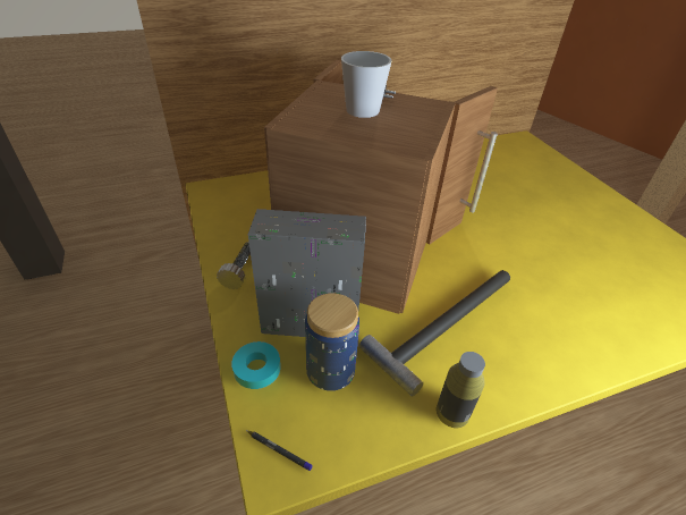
the box @ (303,263) distance to camera (cm) = 60.8
Distance (the hammer @ (428,336), the spot at (451,307)) (cm) = 8.0
viewer distance to the hammer @ (428,336) (cm) = 69.8
camera range to the spot at (562,295) (cm) = 81.1
far object the spot at (451,307) vs the bottle @ (462,390) = spot at (451,307)
the spot at (367,175) or the spot at (460,245) farther away = spot at (460,245)
viewer distance to the spot at (468,406) (cm) = 57.5
